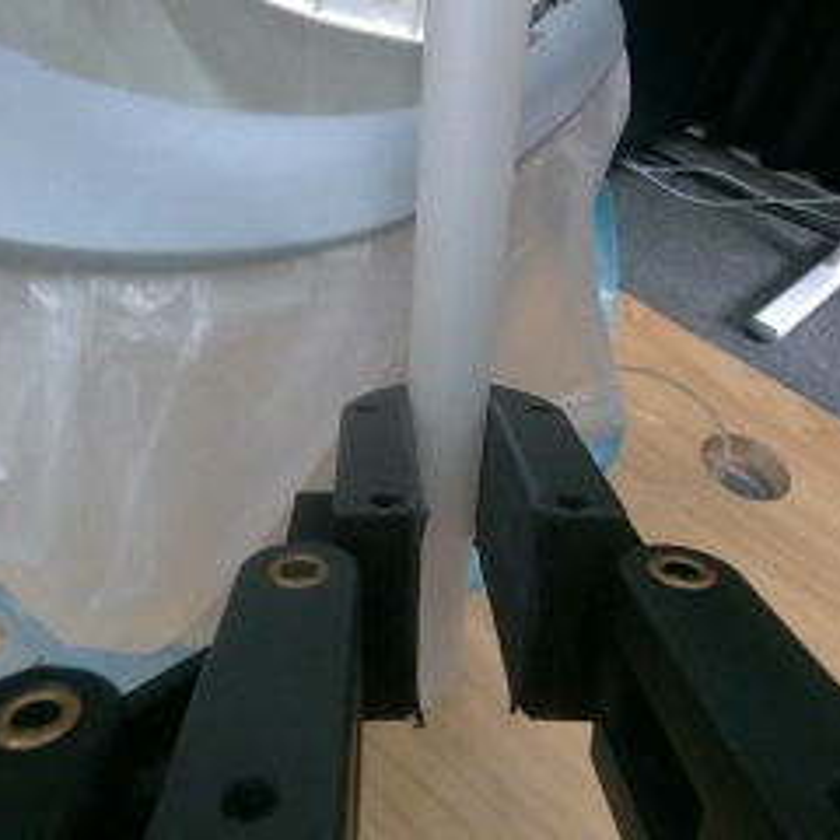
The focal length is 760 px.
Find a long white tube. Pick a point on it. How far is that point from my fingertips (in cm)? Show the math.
Where the fingertips would meet: at (429, 477), depth ~ 11.2 cm
Long white tube: at (470, 250), depth ~ 9.4 cm
Ahead = object depth - fingertip depth = 9.4 - 11.2 = -1.8 cm
Right of the fingertips ~ 0.4 cm
Down from the fingertips ~ -2.9 cm
Straight-line distance = sqrt(ahead**2 + right**2 + down**2) = sqrt((-1.8)**2 + 0.4**2 + (-2.9)**2) = 3.4 cm
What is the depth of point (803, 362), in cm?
148.4
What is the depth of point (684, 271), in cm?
166.8
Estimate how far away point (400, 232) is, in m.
0.106
